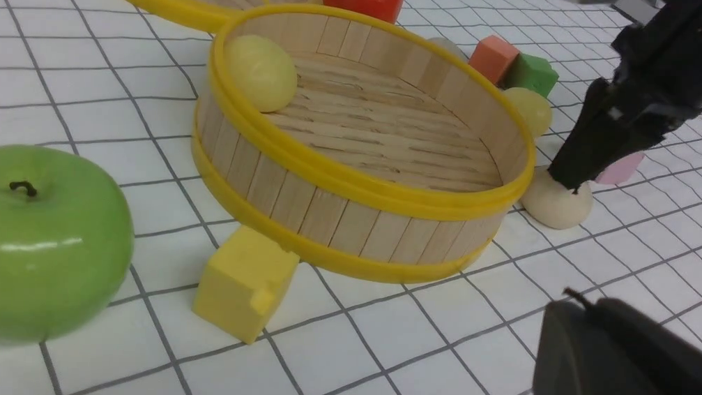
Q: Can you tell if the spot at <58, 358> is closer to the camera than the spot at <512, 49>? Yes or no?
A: yes
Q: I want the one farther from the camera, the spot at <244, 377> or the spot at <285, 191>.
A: spot at <285, 191>
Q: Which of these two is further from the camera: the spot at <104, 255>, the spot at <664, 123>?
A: spot at <664, 123>
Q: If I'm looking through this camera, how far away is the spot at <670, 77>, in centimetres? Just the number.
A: 37.9
